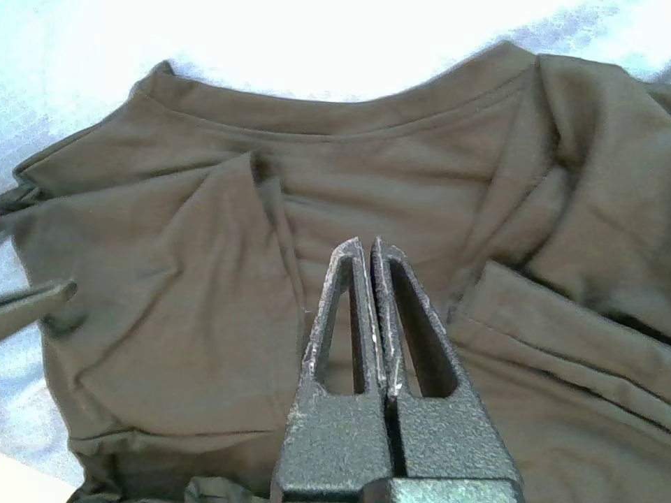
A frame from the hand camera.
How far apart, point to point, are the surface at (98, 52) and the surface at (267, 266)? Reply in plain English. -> From the surface at (98, 52) to the surface at (267, 266) it is 6.4 inches.
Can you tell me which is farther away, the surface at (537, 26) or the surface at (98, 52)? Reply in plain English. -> Looking at the surface at (537, 26) and the surface at (98, 52), the one further back is the surface at (98, 52).
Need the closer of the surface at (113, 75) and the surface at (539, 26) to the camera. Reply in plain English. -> Between the surface at (539, 26) and the surface at (113, 75), the nearer to the camera turns out to be the surface at (539, 26).
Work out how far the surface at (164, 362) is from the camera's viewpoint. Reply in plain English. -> The camera is separated from the surface at (164, 362) by 11.0 inches.
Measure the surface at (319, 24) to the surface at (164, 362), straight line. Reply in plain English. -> The segment joining the surface at (319, 24) and the surface at (164, 362) has a length of 8.5 inches.
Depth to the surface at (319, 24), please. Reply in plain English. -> In camera coordinates, the surface at (319, 24) has a depth of 9.0 inches.
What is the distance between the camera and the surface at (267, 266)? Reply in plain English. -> Measured from the camera, the surface at (267, 266) is 9.8 inches away.
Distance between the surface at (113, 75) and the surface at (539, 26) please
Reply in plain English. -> The actual distance between the surface at (113, 75) and the surface at (539, 26) is close to 9.2 inches.
